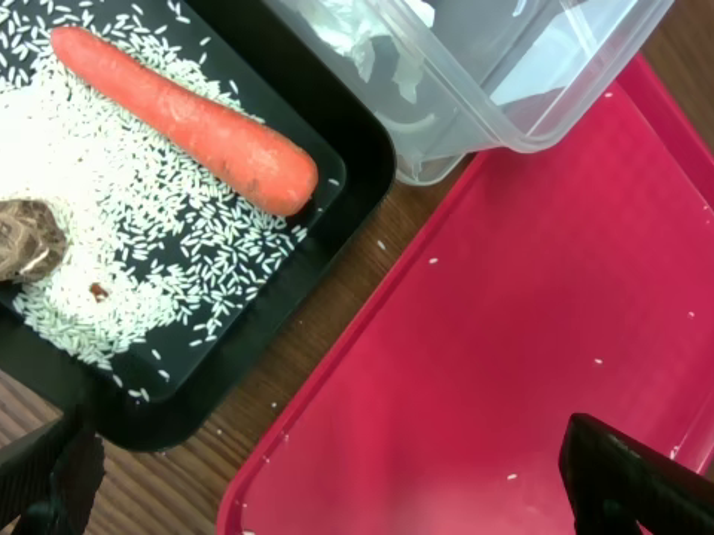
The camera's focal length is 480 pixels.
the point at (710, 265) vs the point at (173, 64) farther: point at (710, 265)
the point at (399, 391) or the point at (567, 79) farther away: point at (399, 391)
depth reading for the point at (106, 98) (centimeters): 22.1
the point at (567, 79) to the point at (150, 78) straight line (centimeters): 18.5
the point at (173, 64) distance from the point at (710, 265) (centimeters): 40.9
